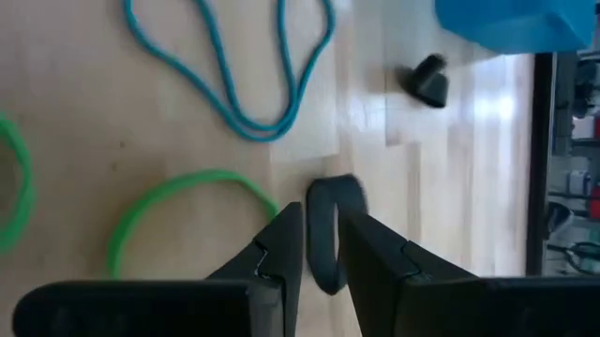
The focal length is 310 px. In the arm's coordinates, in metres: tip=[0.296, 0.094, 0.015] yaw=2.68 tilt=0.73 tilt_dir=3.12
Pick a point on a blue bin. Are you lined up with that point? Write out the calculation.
Blue bin: pixel (516, 26)
Going straight down, the gripper lands at: (276, 204)
Gap right in the picture: about 0.176 m
Gap up in the picture: about 0.108 m
Picture right, in the arm's axes = (cos(yaw), sin(yaw)) = (cos(2.68), sin(2.68)) = (-0.895, 0.445)
Picture up, in the arm's axes = (-sin(yaw), cos(yaw)) = (-0.445, -0.895)
Move = gap right * picture right + gap up * picture up = 0.176 * (-0.895, 0.445) + 0.108 * (-0.445, -0.895) = (-0.206, -0.018) m
Goal = tip + move = (0.296, 0.094) + (-0.206, -0.018) = (0.090, 0.076) m
Distance to move = sqrt((-0.206)^2 + (-0.018)^2) = 0.207 m
Lined up (within 0.02 m)? 0.207 >= 0.02, so no
